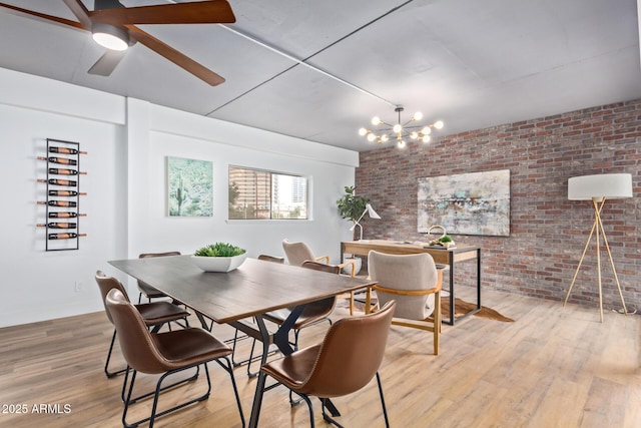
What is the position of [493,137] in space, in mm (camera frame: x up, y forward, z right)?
(1194, 5020, 2711)

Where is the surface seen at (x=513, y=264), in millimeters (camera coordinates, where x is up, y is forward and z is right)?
(-750, 4789, 2886)

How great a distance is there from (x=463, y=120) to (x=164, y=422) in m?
4.89

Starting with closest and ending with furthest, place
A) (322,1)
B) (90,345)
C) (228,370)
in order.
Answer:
1. (228,370)
2. (322,1)
3. (90,345)

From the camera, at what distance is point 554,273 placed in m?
4.43

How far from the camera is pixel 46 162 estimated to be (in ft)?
11.5

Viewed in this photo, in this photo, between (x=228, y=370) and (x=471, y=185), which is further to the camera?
(x=471, y=185)

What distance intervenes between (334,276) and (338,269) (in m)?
0.43

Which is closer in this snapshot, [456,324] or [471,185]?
[456,324]

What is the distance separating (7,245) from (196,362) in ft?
10.5

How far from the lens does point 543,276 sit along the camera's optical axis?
4.52m

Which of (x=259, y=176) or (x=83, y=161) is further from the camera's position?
(x=259, y=176)

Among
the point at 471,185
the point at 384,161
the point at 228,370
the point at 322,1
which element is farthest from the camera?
the point at 384,161

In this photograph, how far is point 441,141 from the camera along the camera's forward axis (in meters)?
5.63

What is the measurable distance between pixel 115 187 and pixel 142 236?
2.24 feet

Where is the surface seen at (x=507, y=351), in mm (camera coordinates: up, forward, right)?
(-1192, 2779, 1623)

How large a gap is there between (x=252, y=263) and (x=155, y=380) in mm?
1058

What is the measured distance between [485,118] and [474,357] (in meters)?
3.42

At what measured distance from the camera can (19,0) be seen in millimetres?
2100

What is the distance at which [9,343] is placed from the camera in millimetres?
2875

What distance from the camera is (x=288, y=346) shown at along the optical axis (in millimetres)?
1830

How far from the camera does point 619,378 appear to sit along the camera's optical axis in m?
2.32

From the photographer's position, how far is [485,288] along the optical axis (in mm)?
5059
